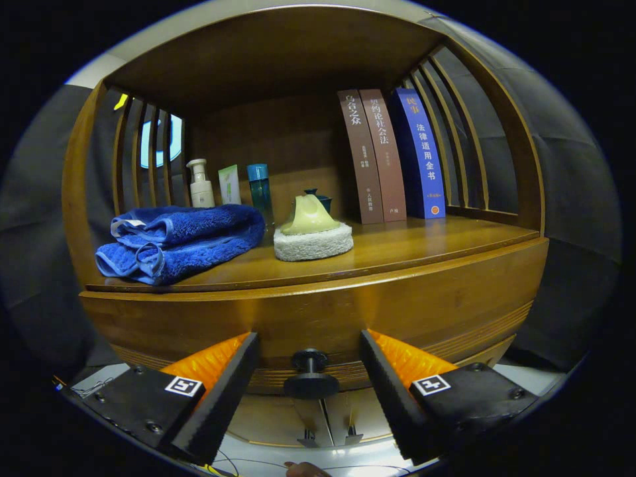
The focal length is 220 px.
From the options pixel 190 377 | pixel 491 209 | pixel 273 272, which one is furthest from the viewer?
pixel 491 209

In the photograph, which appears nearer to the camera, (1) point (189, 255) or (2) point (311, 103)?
(1) point (189, 255)

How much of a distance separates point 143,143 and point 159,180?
0.10 meters

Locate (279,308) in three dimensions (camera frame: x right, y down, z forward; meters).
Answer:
(-0.025, 0.051, 0.130)

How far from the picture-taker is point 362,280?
0.445ft

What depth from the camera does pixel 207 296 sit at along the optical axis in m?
0.14

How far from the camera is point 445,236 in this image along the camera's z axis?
193 mm

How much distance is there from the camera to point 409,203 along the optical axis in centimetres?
35.9

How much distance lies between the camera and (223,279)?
0.15m

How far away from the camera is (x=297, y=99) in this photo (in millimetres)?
444

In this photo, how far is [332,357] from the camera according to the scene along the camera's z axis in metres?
0.14

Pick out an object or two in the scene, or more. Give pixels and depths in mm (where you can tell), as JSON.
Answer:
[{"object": "pump bottle", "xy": [201, 184], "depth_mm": 379}, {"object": "folded blue towel", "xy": [183, 242], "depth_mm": 182}, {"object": "countertop", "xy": [412, 248], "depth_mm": 172}, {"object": "yellow-green handle", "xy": [309, 216], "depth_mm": 199}, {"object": "teal bottle", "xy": [260, 189], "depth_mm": 399}, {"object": "small dark round knob", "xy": [311, 372]}]

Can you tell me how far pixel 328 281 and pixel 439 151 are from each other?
0.34 m

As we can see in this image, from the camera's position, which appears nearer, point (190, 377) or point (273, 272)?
point (190, 377)

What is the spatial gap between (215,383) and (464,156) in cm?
41.4

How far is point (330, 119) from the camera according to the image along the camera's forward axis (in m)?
0.46

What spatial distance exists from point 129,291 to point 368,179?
35.0cm

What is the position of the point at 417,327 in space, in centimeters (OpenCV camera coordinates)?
(7.5, 7.5, 13.7)
